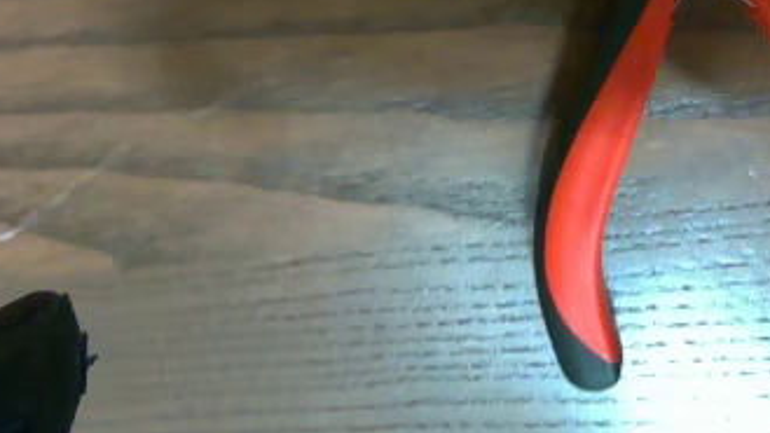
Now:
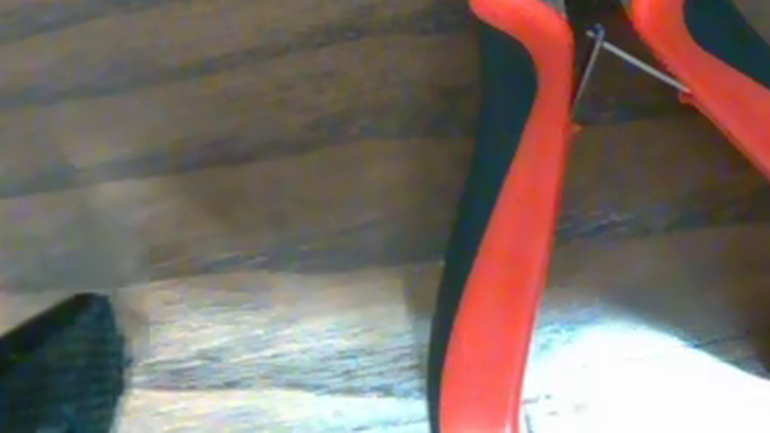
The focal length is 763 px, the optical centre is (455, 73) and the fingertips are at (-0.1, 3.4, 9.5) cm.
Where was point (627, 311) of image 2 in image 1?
[686, 174]
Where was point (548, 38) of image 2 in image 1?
out of view
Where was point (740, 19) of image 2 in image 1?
out of view
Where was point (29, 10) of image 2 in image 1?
out of view
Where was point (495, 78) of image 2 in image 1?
out of view
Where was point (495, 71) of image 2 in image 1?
out of view
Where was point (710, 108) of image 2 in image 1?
out of view
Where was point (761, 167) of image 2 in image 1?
out of view
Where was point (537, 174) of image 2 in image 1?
[643, 51]
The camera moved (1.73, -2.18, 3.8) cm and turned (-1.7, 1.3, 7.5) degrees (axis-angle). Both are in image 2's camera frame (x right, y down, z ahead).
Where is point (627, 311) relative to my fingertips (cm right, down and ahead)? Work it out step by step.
Same point in image 1: (686, 174)
Lens distortion: small
Corrected for the turn = (686, 174) rotated by (1.7, -1.3, -7.5) degrees = (676, 121)
Disparity in y = 121 − 311 = -190 px
Pixels from centre = 121 − 73 = 48 px
Depth = (focal length × move down − pixels from centre × move ahead) ÷ disparity = (763 × (-2.18) − 48 × 3.8) ÷ (-190) = (-1663.34 − 182.4) ÷ (-190) = -1845.74 ÷ (-190) = 9.7 cm
Right of the camera = (x − centre x) × depth ÷ focal length = (627 − 455) × 9.7 ÷ 763 = 2.2 cm
Down from the camera = (y − centre y) × depth ÷ focal length = (311 − 73) × 9.7 ÷ 763 = 3.0 cm
Offset = (right, down, depth) − fingertips = (2.2, 3.0, 9.7) − (-0.1, 3.4, 9.5) = (2.3, -0.4, 0.2) cm
Between the fingers? maybe
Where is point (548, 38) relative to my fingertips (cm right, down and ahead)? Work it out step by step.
Same point in image 1: out of view, so can't triangulate
Depth by eye ≈ 7.9 cm
Right of the camera = (x − centre x) × depth ÷ focal length = (548 − 455) × 7.9 ÷ 763 = 1.0 cm
Down from the camera = (y − centre y) × depth ÷ focal length = (38 − 73) × 7.9 ÷ 763 = -0.4 cm
Offset = (right, down, depth) − fingertips = (1.0, -0.4, 7.9) − (-0.1, 3.4, 9.5) = (1.1, -3.8, -1.6) cm
Between the fingers? no
